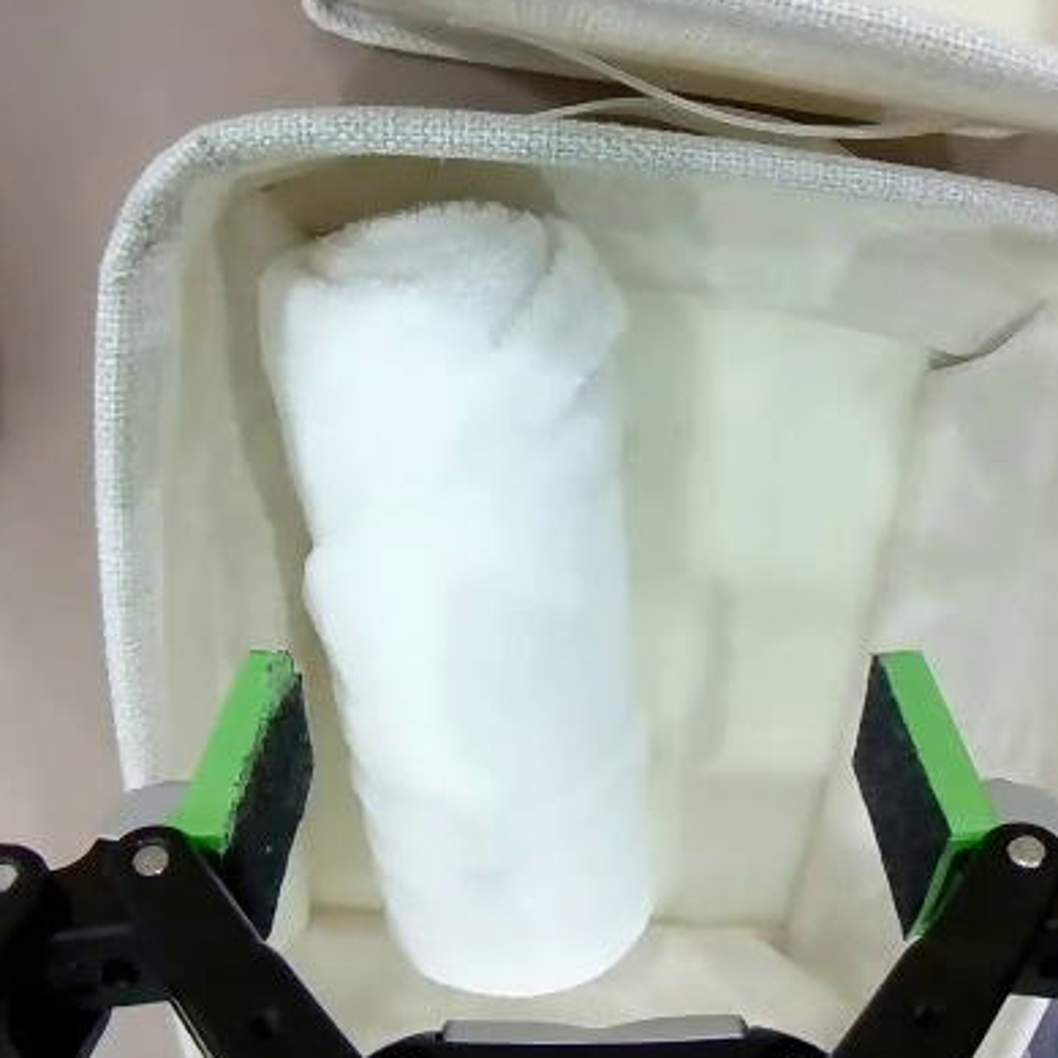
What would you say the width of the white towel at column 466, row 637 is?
7.4 centimeters
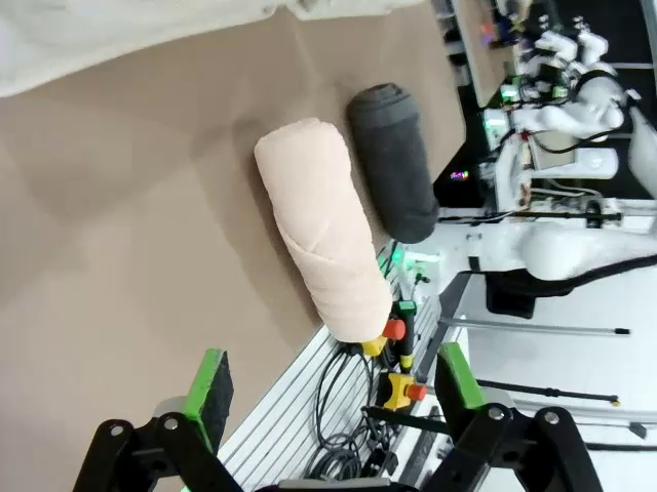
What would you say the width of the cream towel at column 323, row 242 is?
7.7 centimeters
